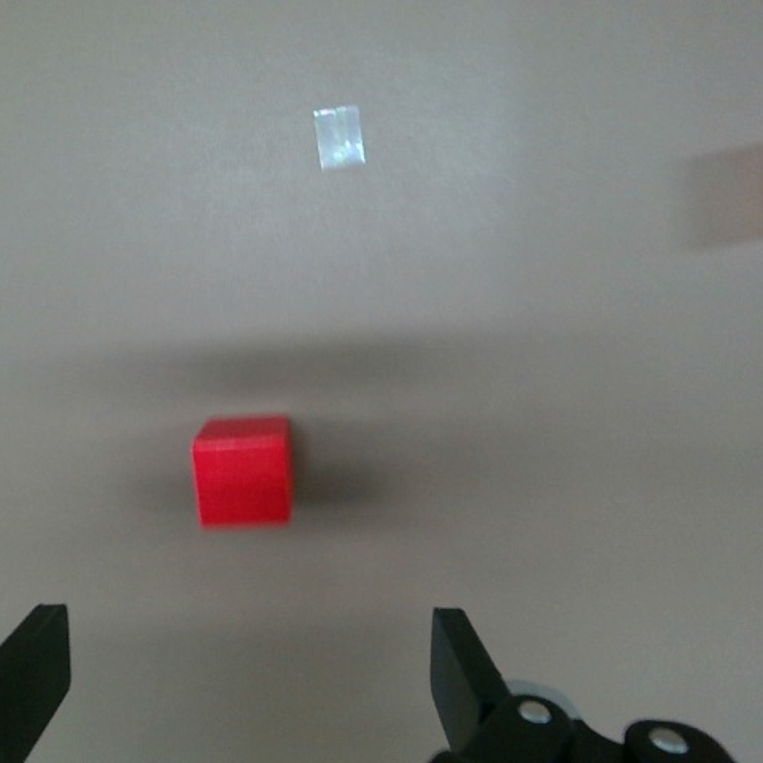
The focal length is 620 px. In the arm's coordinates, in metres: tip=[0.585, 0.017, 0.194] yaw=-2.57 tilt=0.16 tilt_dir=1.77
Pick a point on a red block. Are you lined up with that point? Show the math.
Red block: at (242, 453)
Spot straight below the gripper: (291, 423)
Offset right in the picture ≈ -0.024 m
Offset up in the picture ≈ -0.008 m
Picture right, in the arm's axes = (cos(yaw), sin(yaw)) = (cos(-2.57), sin(-2.57)) = (-0.841, -0.541)
Picture up, in the arm's axes = (-sin(yaw), cos(yaw)) = (0.541, -0.841)
Move = offset right × picture right + offset up × picture up = -0.024 × (-0.841, -0.541) + (-0.008) × (0.541, -0.841) = (0.016, 0.020) m
Goal = tip + move = (0.585, 0.017) + (0.016, 0.020) = (0.601, 0.037) m
Distance to move = √(0.016² + 0.020²) = 0.026 m
Lined up (within 0.02 m)? 0.026 ≥ 0.02, so no
